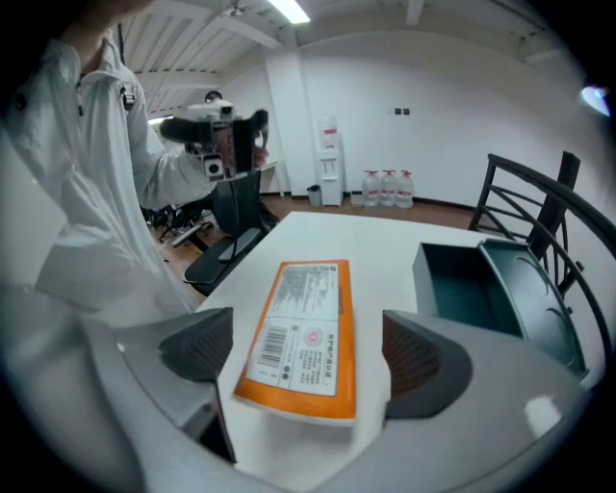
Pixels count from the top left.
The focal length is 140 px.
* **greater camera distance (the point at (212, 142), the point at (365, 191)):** The point at (365, 191).
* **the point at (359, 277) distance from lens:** 0.24 meters.
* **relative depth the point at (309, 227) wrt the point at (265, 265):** 0.09 meters.
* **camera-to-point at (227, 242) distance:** 1.04 meters.
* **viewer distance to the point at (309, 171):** 2.52 meters.
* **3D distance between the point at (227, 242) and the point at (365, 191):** 2.12 meters.
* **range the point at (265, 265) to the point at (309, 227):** 0.16 meters.
